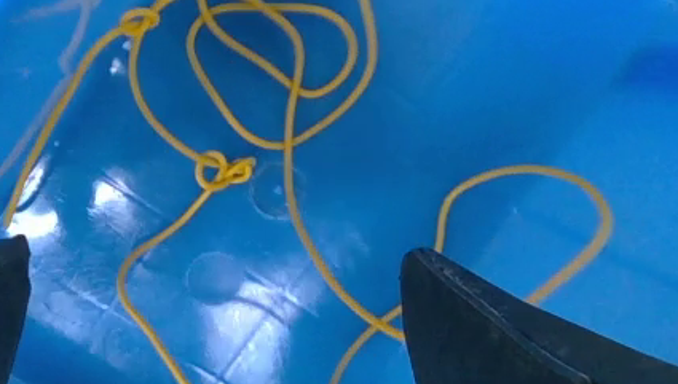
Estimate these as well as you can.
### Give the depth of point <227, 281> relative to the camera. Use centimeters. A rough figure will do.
21cm.

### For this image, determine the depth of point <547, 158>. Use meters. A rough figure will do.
0.22m.

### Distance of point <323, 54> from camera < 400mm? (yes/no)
Yes.

